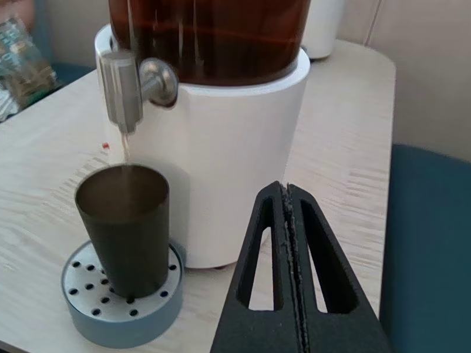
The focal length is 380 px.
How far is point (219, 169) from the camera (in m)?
0.356
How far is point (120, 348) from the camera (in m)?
0.380
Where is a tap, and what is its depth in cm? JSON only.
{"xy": [146, 83], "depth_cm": 29.4}
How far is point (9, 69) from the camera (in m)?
1.211
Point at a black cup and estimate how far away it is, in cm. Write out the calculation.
Location: (123, 192)
Edges: (122, 165), (122, 295)
Apparent span = 295 - 165 = 130 px
Physical span: about 12.5 cm
Distance = focal length * physical span / apparent span = 380 * 12.5 / 130 = 36.5 cm
